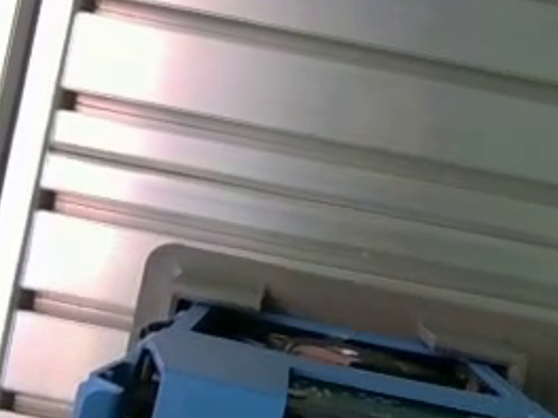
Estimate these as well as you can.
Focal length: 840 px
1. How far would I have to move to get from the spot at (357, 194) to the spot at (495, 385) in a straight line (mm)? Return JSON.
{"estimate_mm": 103}
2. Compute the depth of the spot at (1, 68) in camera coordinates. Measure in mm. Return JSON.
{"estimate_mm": 332}
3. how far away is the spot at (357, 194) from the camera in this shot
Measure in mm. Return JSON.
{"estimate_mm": 329}
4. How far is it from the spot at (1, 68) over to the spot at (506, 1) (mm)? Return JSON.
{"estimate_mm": 201}
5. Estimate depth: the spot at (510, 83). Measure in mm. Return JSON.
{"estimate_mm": 327}
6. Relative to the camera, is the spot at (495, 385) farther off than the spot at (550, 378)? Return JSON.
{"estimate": false}
